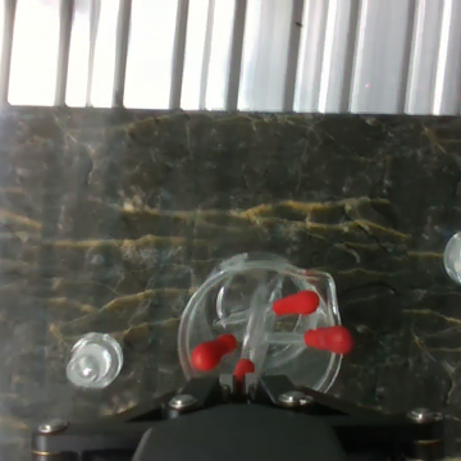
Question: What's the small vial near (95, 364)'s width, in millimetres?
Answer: The small vial near (95, 364): about 36 millimetres.

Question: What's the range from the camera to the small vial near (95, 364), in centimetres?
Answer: The camera is 39.9 centimetres from the small vial near (95, 364).

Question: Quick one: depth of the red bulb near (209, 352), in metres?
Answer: Somewhere near 0.296 metres.

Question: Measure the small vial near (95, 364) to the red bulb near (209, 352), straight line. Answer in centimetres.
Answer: My estimate is 13.7 centimetres.

